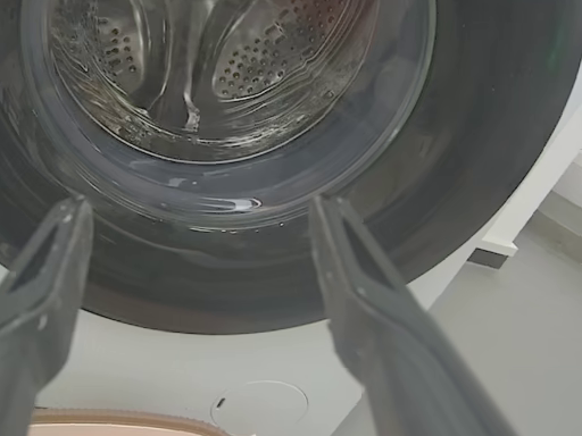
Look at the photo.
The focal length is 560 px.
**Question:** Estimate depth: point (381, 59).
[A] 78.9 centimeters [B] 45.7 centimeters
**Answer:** [B]

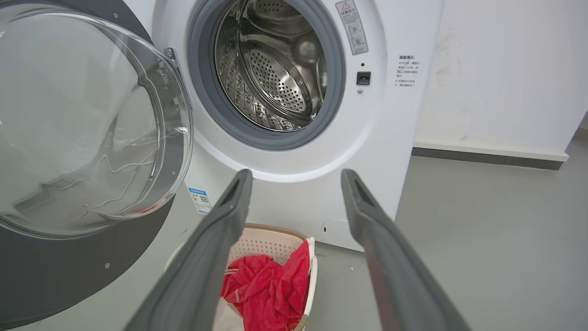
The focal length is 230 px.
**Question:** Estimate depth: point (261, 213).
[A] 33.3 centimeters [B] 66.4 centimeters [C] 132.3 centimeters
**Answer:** [B]

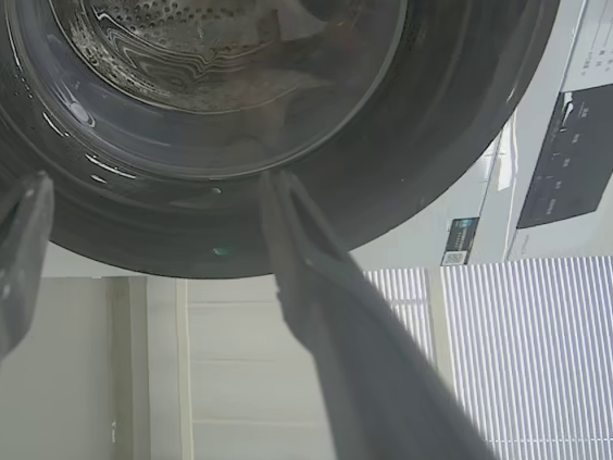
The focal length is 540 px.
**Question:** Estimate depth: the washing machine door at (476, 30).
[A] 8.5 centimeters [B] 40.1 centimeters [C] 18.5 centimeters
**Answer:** [B]

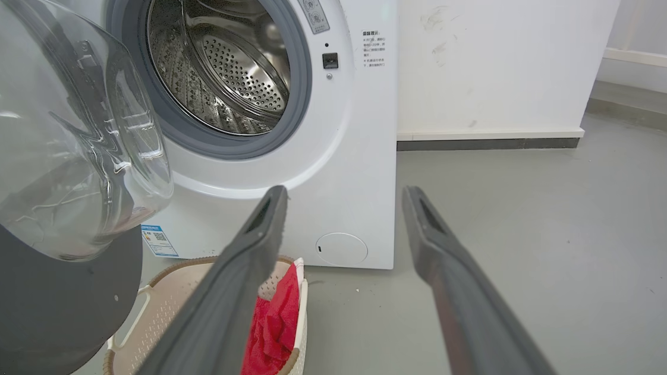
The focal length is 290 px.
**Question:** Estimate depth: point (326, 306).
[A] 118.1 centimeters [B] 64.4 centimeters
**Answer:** [B]

